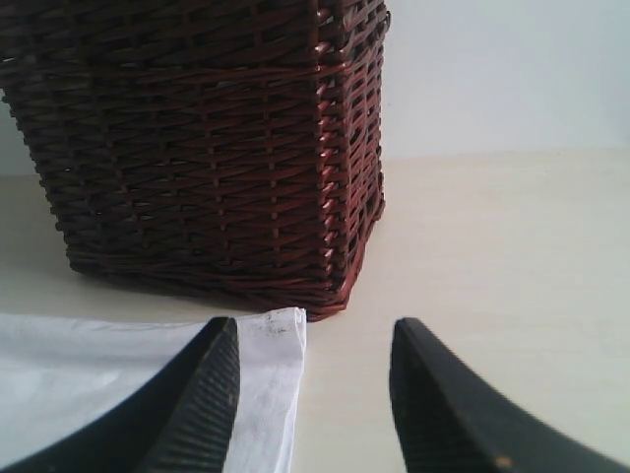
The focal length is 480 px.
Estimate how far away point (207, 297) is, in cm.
43.8
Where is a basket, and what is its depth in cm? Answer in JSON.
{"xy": [202, 135], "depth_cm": 35.3}
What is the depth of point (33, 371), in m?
0.366
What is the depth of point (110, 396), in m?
0.344
